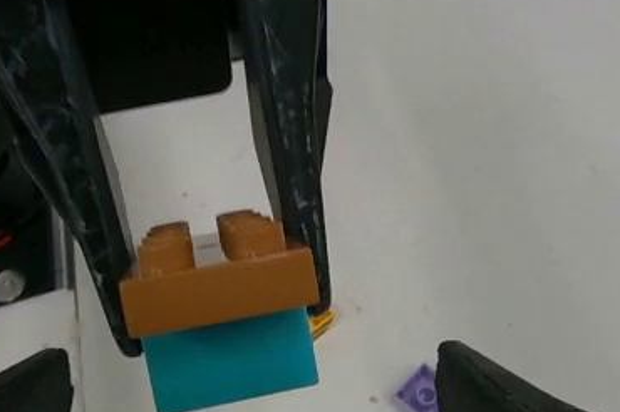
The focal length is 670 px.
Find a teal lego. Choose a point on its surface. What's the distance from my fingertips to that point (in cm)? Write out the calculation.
Where the fingertips would meet: pixel (253, 360), depth ~ 14.9 cm
Teal lego: pixel (227, 362), depth ~ 11.9 cm
Forward = object depth - fingertip depth = 11.9 - 14.9 = -3.0 cm
Right of the fingertips ~ -0.4 cm
Down from the fingertips ~ -0.3 cm
Distance = sqrt(forward**2 + right**2 + down**2) = sqrt((-3.0)**2 + (-0.4)**2 + (-0.3)**2) = 3.0 cm
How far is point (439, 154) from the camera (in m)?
0.546
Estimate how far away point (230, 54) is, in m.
0.176
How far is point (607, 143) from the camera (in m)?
0.522
